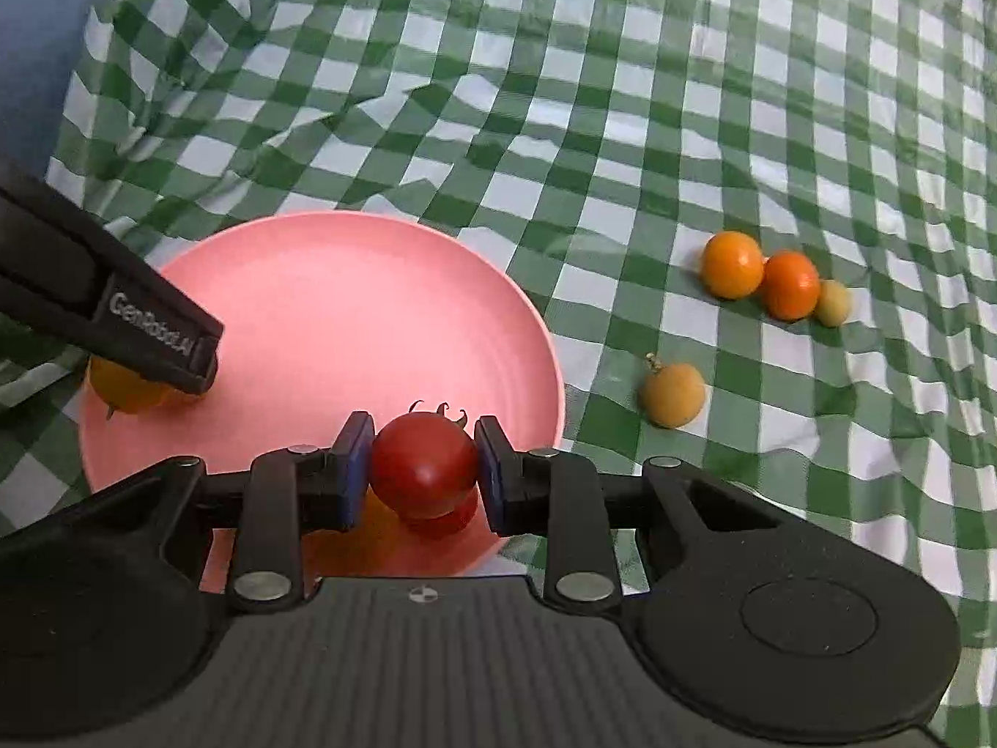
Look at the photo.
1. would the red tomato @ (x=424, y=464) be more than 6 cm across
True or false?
false
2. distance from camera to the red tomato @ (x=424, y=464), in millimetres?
120
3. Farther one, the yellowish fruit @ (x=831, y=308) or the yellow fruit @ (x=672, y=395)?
yellowish fruit
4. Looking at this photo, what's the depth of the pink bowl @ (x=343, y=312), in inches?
10.0
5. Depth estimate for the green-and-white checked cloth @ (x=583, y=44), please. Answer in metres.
0.417
